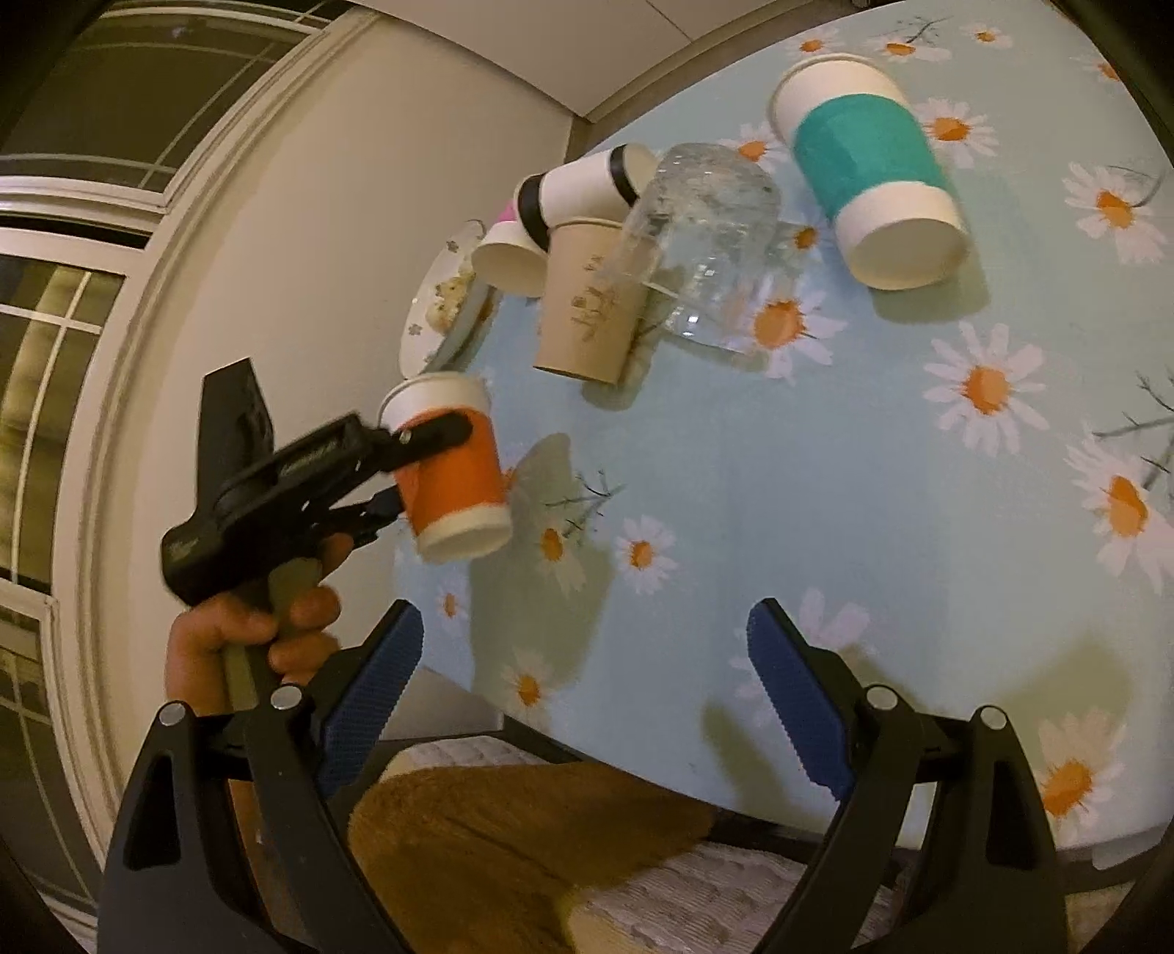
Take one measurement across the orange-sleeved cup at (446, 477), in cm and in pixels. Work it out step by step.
Actual span: about 10.1 cm
Opposite edges: (427, 373), (462, 559)
Span in pixels = sqrt((462 - 427)^2 + (559 - 373)^2) = 189 px
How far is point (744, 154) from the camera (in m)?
0.215
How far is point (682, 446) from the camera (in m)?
0.223
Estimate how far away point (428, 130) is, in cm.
84.3
